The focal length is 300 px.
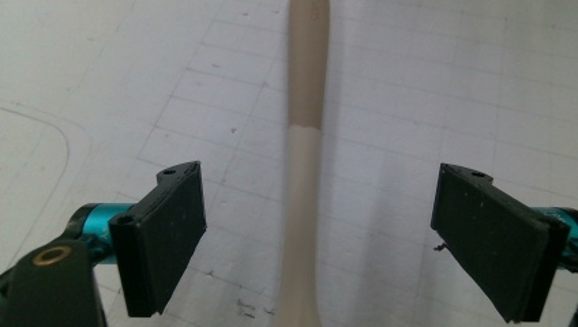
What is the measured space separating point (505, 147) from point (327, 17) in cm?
11.4

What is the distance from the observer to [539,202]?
0.130m

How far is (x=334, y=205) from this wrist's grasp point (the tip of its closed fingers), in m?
0.028

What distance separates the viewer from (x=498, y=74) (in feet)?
0.511

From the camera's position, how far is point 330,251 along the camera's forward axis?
128 mm

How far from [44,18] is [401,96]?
0.779 feet

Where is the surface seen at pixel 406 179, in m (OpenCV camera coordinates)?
(0.055, 0.007, 0.138)

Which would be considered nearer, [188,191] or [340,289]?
[188,191]

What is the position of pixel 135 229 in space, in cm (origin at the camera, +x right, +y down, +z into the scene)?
(-3.2, 1.4, 6.1)

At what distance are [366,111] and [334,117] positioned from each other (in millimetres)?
17

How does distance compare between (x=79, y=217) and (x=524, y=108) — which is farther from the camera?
(x=524, y=108)

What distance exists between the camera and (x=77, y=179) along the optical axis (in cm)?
15.1

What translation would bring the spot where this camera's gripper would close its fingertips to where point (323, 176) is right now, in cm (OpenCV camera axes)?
(0.7, -0.1, 2.8)

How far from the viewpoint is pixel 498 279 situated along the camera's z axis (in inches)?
2.86

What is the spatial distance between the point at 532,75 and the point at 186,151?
185 mm

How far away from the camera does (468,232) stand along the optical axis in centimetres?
8.4

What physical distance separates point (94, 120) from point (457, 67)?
20.2 centimetres

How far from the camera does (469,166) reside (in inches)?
5.43

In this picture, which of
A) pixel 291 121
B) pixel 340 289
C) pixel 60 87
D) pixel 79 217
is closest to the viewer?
pixel 79 217

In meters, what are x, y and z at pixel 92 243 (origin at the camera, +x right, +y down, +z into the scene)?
(-0.044, 0.018, 0.066)

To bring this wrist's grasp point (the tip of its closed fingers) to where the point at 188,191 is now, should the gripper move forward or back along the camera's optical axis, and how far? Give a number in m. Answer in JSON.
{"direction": "back", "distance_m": 0.028}

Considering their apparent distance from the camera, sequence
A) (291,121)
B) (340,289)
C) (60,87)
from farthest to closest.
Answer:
(60,87), (291,121), (340,289)

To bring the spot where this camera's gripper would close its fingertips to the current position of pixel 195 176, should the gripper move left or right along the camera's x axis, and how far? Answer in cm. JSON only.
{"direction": "left", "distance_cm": 3.8}

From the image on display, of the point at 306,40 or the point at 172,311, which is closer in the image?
the point at 172,311

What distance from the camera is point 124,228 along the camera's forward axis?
0.061 meters

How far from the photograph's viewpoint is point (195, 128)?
157 mm

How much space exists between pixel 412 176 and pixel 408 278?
1.79 inches
